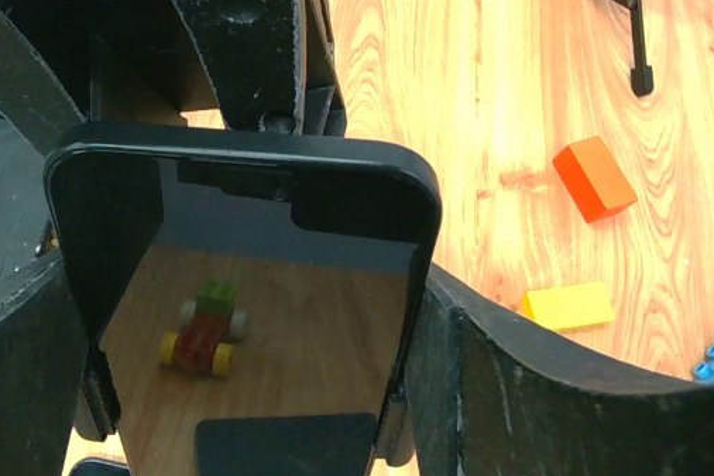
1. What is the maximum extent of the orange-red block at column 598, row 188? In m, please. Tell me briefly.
The estimated length of the orange-red block at column 598, row 188 is 0.051 metres.
